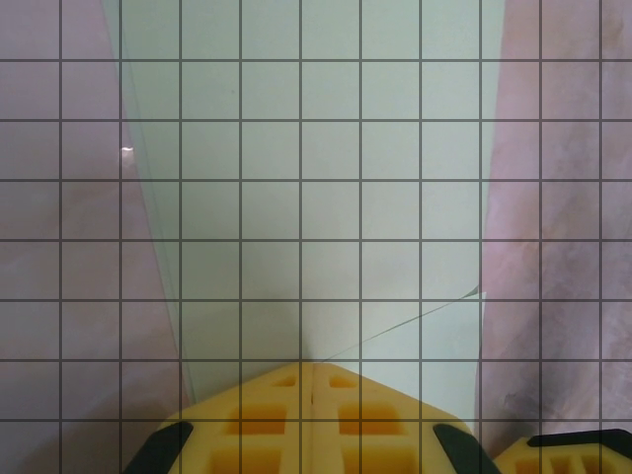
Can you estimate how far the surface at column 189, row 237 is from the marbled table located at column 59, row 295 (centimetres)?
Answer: 2.2 cm
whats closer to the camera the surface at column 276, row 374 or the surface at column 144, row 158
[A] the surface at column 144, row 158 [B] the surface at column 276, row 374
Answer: A
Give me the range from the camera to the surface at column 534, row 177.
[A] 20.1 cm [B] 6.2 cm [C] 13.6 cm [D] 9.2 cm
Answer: C
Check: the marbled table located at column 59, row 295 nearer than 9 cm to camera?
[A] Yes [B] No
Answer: A
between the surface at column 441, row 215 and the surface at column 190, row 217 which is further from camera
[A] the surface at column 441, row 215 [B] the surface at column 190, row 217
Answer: A
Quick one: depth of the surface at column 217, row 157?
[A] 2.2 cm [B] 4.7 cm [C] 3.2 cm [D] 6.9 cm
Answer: D
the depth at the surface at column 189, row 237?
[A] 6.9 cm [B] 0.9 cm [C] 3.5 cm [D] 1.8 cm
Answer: A
